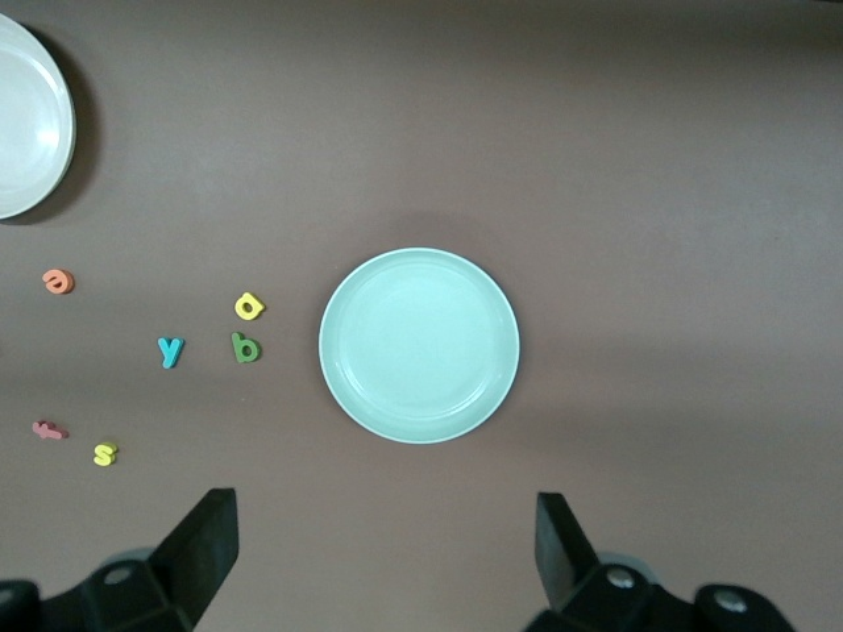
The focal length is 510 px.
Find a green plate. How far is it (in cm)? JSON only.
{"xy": [419, 344], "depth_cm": 52.6}
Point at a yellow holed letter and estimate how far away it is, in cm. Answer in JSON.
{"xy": [248, 306], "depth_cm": 53.5}
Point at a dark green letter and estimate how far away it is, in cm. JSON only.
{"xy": [245, 348], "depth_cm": 54.1}
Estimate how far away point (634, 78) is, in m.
0.484
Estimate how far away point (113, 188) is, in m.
0.522
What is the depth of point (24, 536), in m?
0.588
